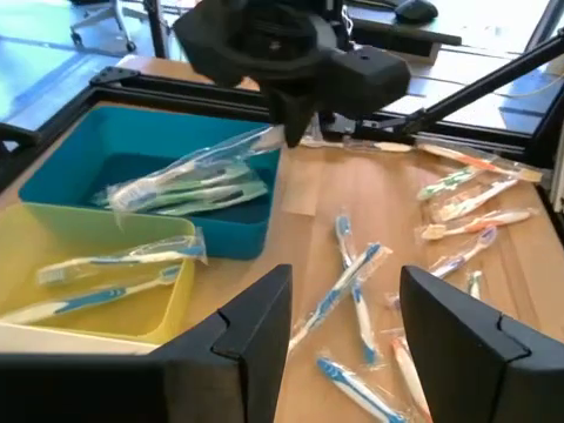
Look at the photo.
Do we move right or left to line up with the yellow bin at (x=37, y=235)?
left
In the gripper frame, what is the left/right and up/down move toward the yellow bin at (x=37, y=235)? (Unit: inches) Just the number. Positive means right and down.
(-11.4, 3.8)
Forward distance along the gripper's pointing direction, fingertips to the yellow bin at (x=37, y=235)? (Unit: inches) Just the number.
10.1
